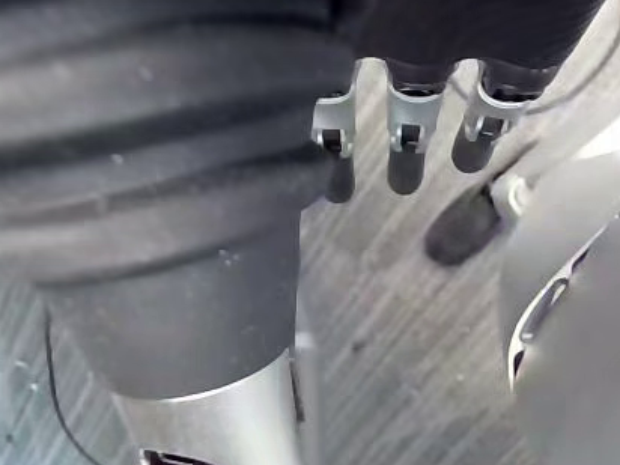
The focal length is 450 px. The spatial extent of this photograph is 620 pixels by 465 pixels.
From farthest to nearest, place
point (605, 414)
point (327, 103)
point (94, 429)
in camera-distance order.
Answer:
point (94, 429), point (327, 103), point (605, 414)

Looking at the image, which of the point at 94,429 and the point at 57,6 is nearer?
the point at 57,6

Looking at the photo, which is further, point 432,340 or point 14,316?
point 14,316

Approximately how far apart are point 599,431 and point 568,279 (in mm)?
57

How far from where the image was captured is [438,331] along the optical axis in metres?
0.602

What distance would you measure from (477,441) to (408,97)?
604 mm

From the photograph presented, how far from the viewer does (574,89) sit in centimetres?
53.1

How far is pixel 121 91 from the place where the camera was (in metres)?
0.042

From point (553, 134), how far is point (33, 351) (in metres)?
0.908

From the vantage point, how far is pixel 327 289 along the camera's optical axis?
0.652m

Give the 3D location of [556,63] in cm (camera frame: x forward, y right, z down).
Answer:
(9.4, 5.1, -3.5)

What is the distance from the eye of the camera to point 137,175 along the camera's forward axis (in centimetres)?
4.5

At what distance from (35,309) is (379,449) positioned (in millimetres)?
641

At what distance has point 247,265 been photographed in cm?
5.3

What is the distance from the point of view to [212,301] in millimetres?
52

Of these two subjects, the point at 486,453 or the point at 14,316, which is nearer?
the point at 486,453

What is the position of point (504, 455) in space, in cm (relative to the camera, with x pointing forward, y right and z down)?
(58.2, 27.4, 31.3)

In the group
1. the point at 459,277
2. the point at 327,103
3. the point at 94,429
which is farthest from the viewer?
the point at 94,429

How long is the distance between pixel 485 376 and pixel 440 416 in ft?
0.290

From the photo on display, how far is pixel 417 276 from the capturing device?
0.607m

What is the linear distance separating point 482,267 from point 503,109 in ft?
1.599

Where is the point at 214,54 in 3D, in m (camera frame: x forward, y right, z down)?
(0.046, -0.009, -0.016)

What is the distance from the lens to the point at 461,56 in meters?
0.087
